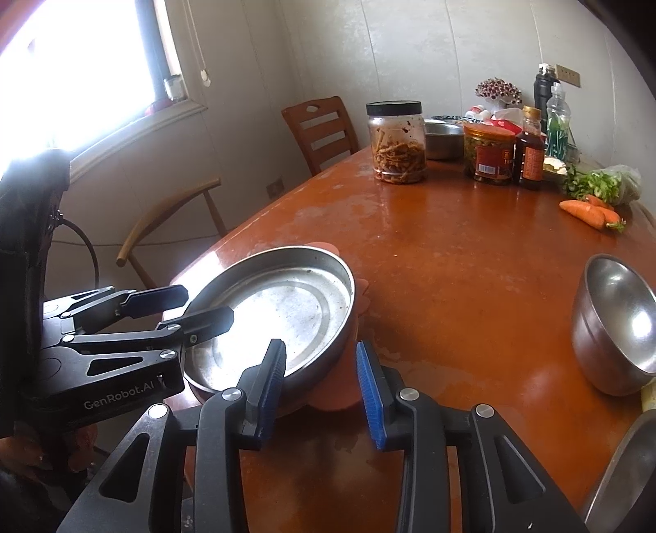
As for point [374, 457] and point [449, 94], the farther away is point [449, 94].
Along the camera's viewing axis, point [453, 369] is 15 cm out.
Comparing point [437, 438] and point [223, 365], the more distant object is point [223, 365].
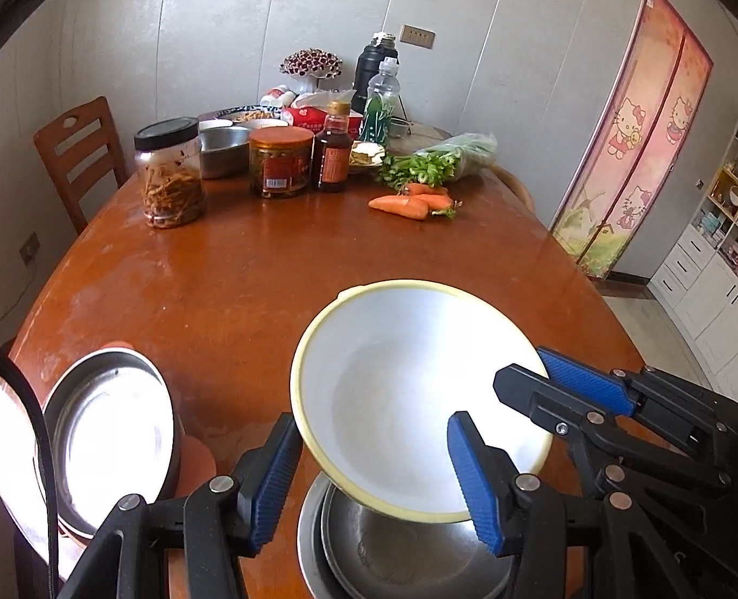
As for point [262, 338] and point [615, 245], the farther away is point [615, 245].
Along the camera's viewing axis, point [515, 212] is 63 cm out.
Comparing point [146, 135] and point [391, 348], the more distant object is point [146, 135].
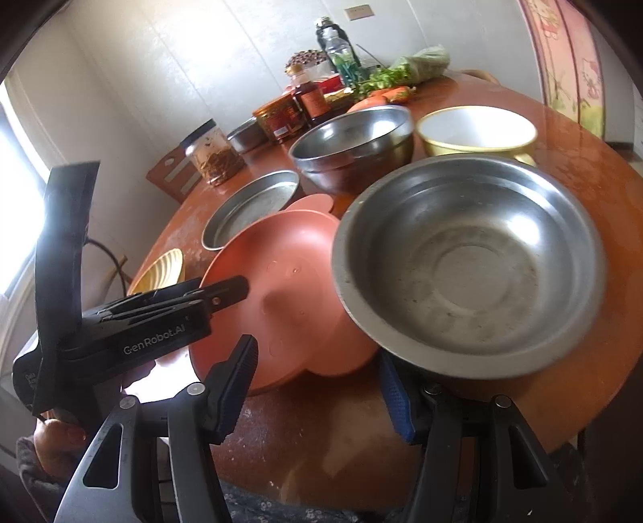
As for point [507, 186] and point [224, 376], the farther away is point [507, 186].
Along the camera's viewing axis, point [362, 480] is 9 cm out.
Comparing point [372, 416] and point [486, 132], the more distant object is point [486, 132].
